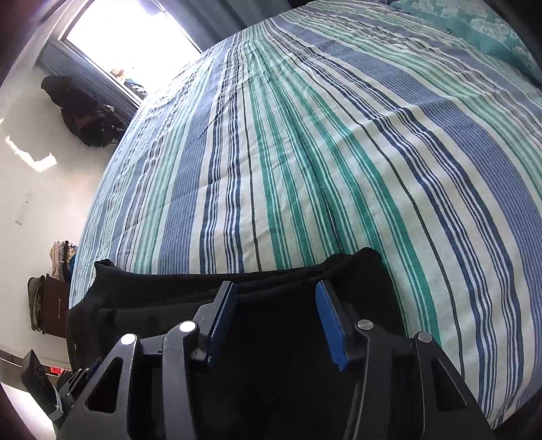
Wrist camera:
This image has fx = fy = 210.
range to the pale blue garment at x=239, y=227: Not in this picture
the striped bedspread at x=305, y=152 depth estimate: 187 mm
